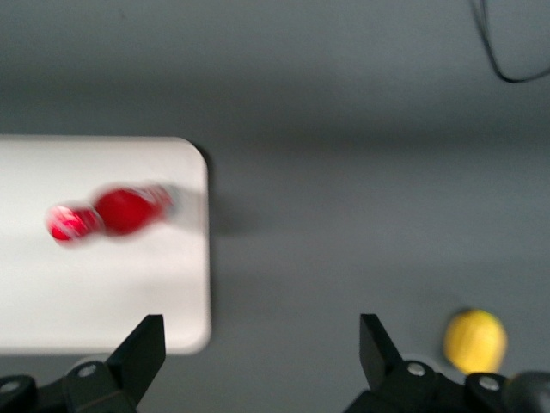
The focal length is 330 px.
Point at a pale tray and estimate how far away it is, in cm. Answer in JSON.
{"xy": [104, 293], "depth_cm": 41.7}
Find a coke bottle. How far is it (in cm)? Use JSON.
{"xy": [113, 212], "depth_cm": 28.0}
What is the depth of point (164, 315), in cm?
42.3
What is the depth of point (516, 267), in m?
0.432
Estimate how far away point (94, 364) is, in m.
0.102
